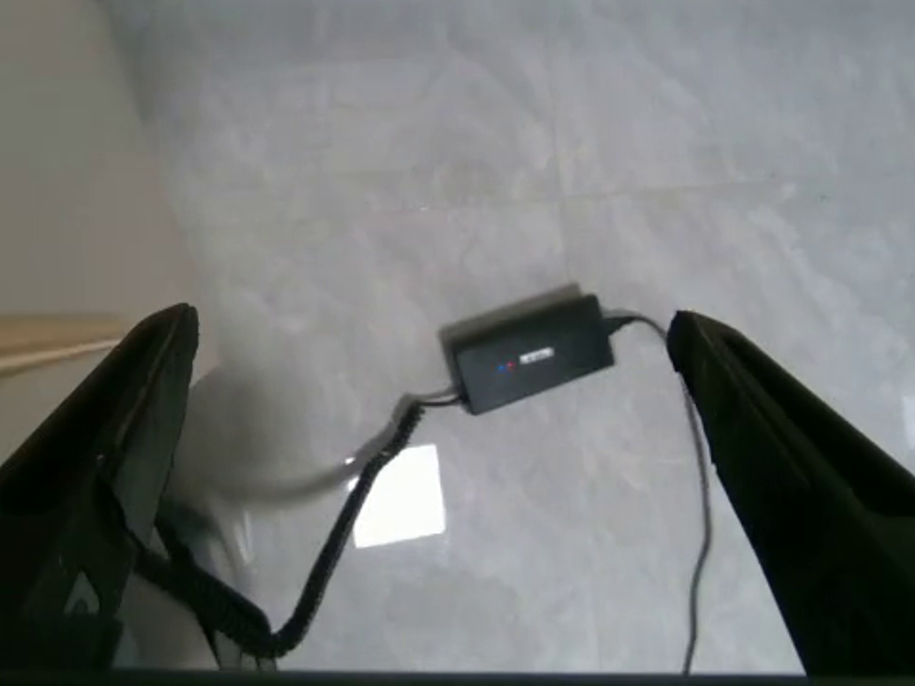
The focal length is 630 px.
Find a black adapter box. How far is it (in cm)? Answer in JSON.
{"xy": [536, 351], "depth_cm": 78.3}
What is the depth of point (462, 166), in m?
0.812
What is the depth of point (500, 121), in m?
0.817
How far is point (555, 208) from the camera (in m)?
0.836
